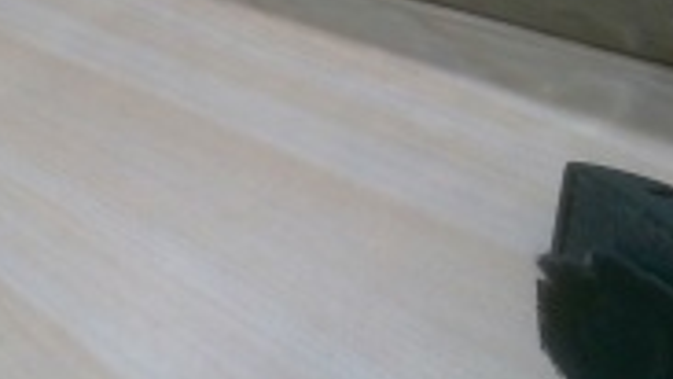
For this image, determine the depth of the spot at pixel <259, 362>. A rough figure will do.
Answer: About 19 centimeters.
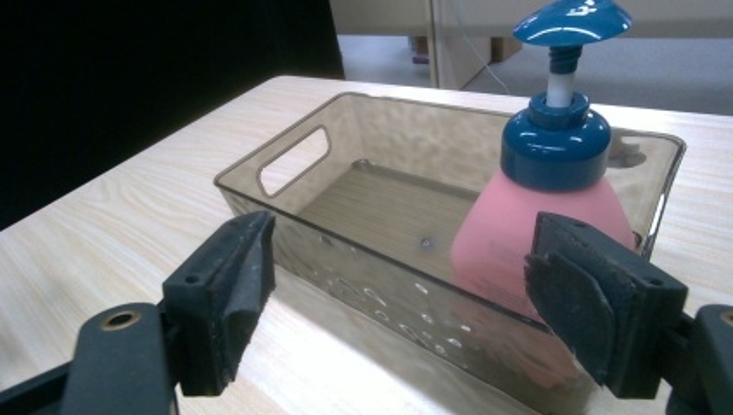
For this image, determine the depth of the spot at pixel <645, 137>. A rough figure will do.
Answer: About 22 centimeters.
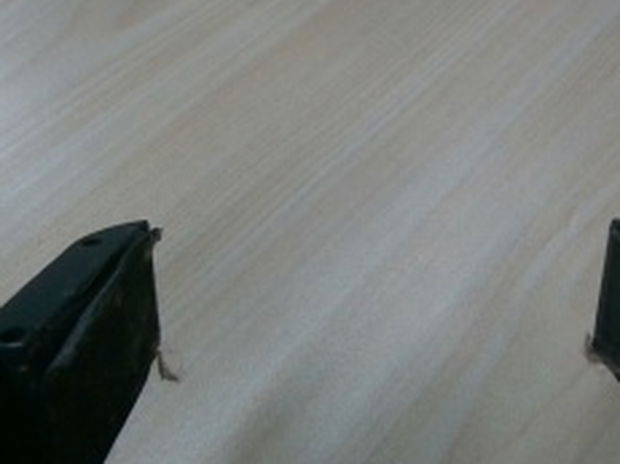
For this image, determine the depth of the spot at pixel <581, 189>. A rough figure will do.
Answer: About 15 centimeters.
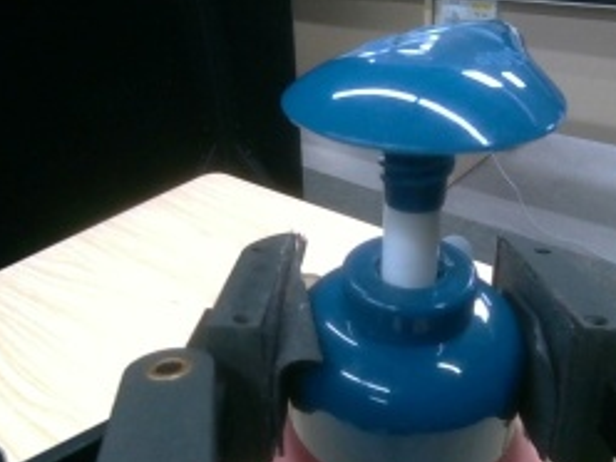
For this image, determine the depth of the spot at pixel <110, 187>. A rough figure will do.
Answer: About 130 centimeters.
